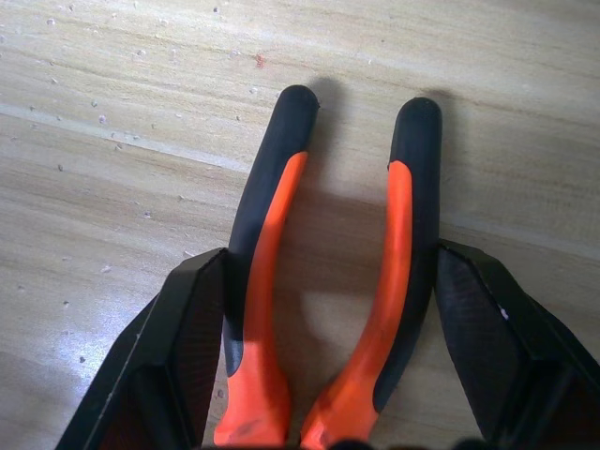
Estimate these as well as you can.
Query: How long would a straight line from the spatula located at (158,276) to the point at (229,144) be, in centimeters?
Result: I can't spot any spatula.
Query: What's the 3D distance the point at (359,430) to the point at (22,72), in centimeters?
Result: 15.2 cm
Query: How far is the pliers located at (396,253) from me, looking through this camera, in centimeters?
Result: 9.6 cm
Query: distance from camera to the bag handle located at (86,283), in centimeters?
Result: I can't see the bag handle here.
